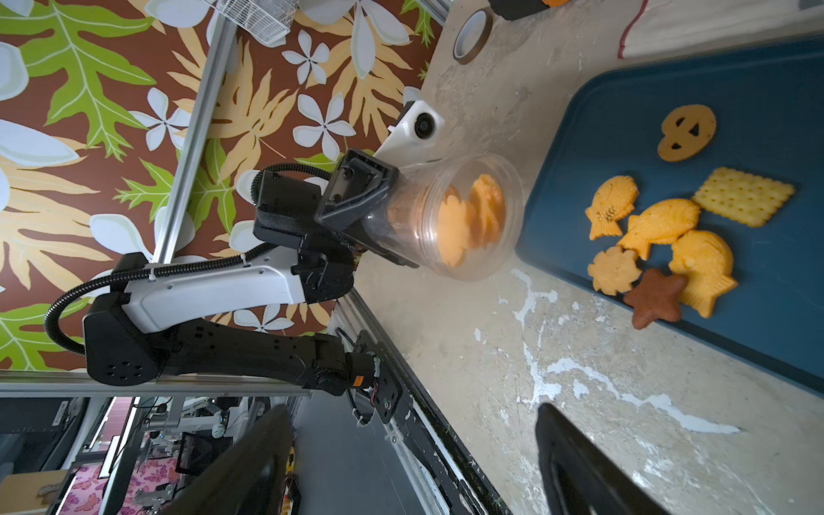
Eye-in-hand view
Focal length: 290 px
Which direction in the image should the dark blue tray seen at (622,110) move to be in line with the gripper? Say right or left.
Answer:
left
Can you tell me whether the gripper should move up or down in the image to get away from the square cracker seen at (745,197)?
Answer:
down
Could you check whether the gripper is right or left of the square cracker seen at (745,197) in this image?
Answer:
left
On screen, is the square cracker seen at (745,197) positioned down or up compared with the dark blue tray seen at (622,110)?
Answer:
down
